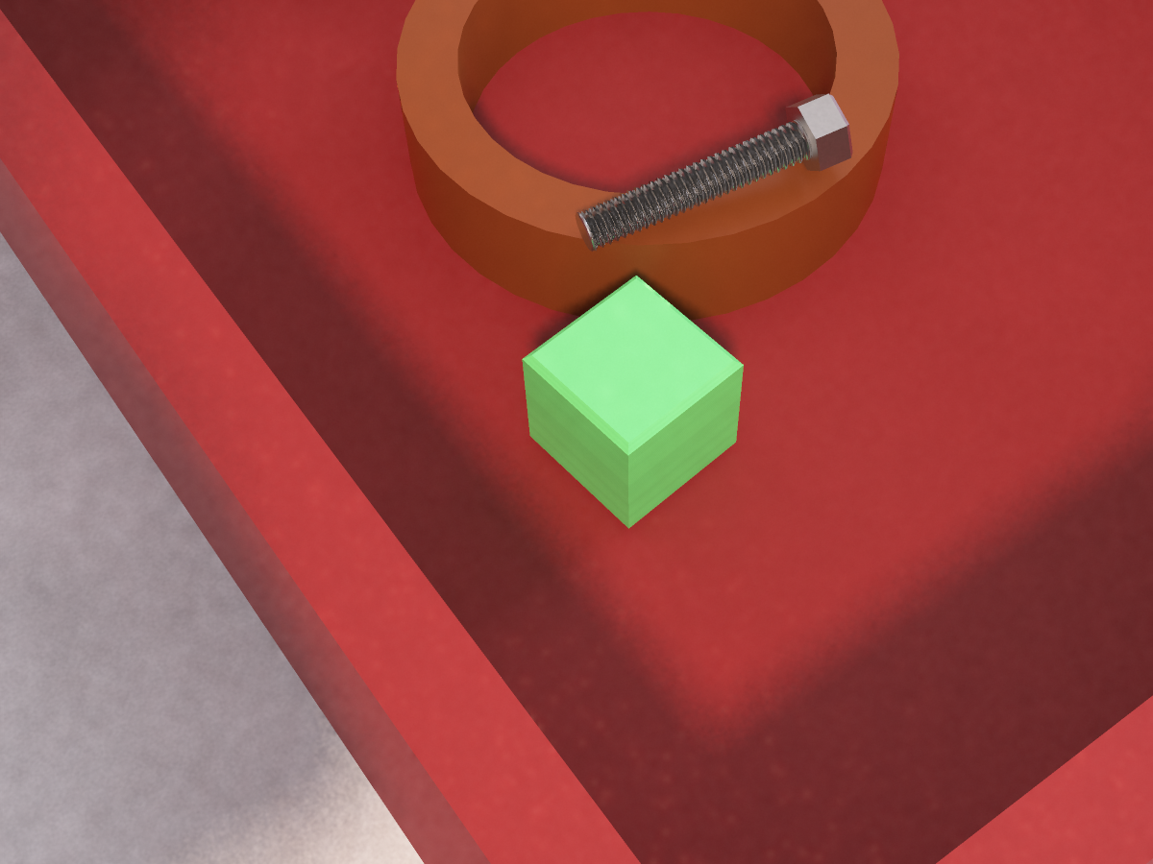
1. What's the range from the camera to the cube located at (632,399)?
Approx. 26.9 centimeters.
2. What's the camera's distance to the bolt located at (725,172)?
Approx. 28.9 centimeters.
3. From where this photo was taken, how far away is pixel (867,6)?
Approx. 32.3 centimeters.
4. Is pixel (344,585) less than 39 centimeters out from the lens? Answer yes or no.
Yes.
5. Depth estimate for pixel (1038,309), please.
Approx. 31.0 centimeters.
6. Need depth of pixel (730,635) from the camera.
Approx. 27.4 centimeters.
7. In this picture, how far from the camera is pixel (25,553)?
Approx. 29.1 centimeters.
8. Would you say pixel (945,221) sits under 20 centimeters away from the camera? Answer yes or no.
No.
